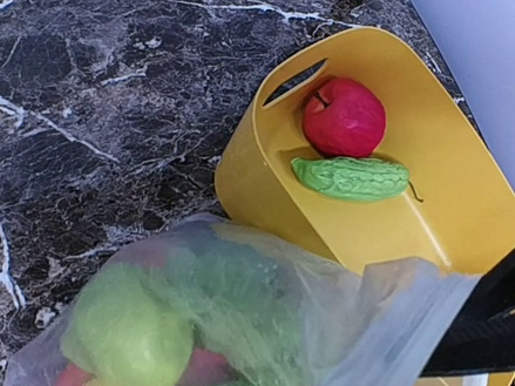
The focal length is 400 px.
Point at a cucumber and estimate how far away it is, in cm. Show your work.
Location: (370, 180)
Edge pixels: (350, 157), (350, 200)
Apparent span = 200 − 157 = 43 px
Actual span ≈ 3.9 cm
Distance = focal length × actual span / apparent span = 400 × 3.9 / 43 = 36.3 cm
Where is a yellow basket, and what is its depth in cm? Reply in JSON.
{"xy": [469, 221], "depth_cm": 41.3}
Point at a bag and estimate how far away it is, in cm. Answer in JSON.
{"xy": [214, 336], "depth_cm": 19.6}
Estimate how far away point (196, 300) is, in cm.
19.6
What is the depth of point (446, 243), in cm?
44.7
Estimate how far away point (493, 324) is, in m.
0.081
